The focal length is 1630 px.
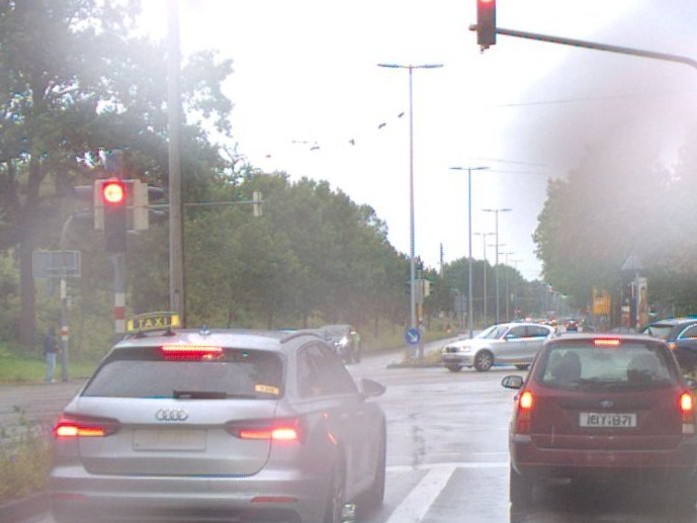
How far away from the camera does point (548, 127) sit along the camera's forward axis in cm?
1439

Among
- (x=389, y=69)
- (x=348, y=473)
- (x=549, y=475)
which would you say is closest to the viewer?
(x=348, y=473)

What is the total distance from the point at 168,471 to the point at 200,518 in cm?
35

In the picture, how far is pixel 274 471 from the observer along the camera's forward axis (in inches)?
412

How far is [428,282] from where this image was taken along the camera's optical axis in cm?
6169

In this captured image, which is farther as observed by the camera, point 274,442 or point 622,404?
point 622,404

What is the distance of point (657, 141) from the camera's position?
566 inches

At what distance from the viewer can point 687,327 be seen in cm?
1453

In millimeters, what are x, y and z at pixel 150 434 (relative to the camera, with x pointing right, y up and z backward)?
(-1234, -1043, -10558)

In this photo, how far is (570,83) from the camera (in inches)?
573

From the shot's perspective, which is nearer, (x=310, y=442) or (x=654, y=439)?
(x=310, y=442)

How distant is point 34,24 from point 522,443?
58074 mm

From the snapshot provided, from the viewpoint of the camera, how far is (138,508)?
10.5 m

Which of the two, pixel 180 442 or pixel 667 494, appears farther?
pixel 667 494

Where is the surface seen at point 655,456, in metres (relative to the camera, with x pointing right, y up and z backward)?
(2.56, -1.56, -13.48)

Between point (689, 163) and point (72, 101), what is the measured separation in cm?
6254

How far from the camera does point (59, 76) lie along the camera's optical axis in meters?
74.2

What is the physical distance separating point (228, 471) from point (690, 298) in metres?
5.53

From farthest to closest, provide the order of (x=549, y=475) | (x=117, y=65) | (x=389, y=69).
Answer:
(x=117, y=65), (x=389, y=69), (x=549, y=475)

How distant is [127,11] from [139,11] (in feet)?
2.33

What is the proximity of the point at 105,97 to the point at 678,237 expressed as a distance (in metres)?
57.2

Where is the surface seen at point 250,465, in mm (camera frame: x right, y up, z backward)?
(-610, -1236, -10495)

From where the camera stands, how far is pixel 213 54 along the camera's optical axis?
73983 mm
